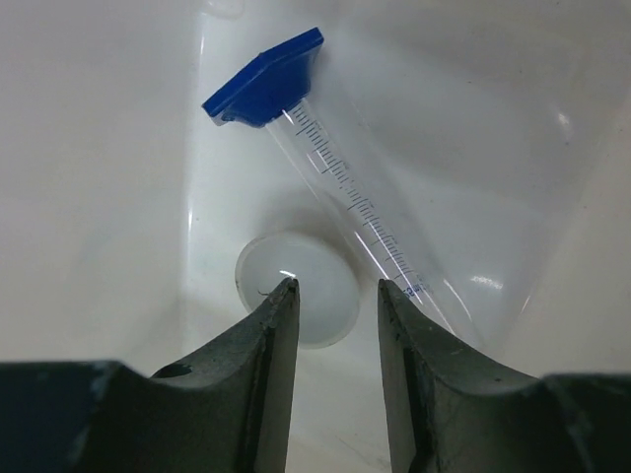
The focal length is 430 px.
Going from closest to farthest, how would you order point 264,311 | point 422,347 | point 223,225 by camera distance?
point 422,347
point 264,311
point 223,225

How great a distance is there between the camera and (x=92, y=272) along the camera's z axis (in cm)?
21.1

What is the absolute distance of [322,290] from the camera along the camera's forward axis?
22.6cm

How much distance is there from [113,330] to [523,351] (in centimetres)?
21.4

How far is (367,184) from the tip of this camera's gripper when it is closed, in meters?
0.070

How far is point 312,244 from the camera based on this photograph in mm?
220

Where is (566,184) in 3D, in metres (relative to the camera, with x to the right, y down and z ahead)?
(0.100, -0.021, 0.164)

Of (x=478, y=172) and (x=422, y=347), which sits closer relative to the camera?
(x=422, y=347)

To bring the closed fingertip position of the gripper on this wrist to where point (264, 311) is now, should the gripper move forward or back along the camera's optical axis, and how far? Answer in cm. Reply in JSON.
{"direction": "back", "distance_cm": 3.8}

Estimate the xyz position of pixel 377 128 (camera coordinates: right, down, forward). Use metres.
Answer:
(0.028, -0.048, 0.189)

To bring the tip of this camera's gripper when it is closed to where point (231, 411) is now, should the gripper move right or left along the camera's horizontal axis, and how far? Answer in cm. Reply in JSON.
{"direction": "left", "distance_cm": 1.9}

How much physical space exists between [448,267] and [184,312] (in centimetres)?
18.0

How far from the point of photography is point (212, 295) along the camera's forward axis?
0.274 metres

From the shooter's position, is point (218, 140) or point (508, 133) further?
point (218, 140)

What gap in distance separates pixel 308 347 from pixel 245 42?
0.160m

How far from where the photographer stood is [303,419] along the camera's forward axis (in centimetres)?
28.1

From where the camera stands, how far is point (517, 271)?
0.185 metres

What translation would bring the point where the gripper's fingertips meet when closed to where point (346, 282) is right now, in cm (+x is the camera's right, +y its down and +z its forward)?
(0.8, 0.4, 7.0)

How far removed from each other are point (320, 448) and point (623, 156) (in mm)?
244

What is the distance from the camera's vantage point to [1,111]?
0.148 meters

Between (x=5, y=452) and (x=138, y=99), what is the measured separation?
0.190 m

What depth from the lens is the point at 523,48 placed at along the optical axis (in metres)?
0.154

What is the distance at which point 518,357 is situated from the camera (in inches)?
7.87

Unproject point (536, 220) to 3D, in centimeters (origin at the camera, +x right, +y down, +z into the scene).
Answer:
(9.3, -0.7, 17.4)

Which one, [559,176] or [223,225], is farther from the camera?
[223,225]

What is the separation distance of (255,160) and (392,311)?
0.134 meters

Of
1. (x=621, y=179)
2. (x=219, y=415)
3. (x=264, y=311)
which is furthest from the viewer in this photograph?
(x=621, y=179)
